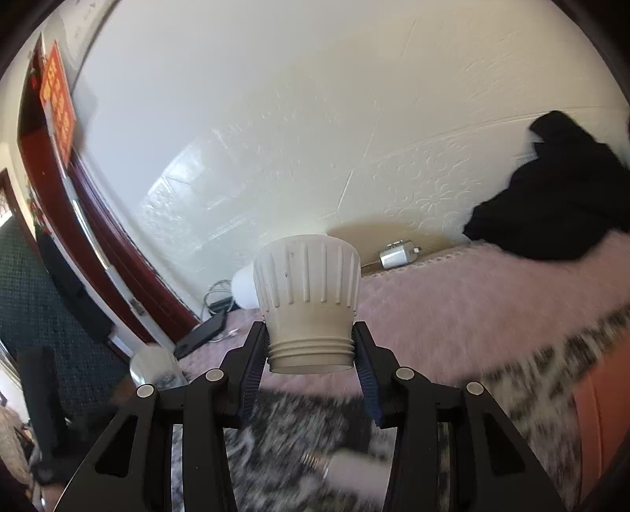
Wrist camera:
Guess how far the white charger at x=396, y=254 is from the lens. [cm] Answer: It's roughly 32.7 cm from the lens.
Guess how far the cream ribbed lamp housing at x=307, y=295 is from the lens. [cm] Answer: It's roughly 10.8 cm from the lens.
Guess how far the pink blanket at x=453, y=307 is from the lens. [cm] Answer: It's roughly 20.2 cm from the lens.
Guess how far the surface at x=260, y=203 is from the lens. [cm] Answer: It's roughly 38.9 cm from the lens.
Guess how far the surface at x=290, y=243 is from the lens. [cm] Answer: It's roughly 11.3 cm from the lens.
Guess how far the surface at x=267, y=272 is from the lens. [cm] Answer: It's roughly 11.3 cm from the lens.
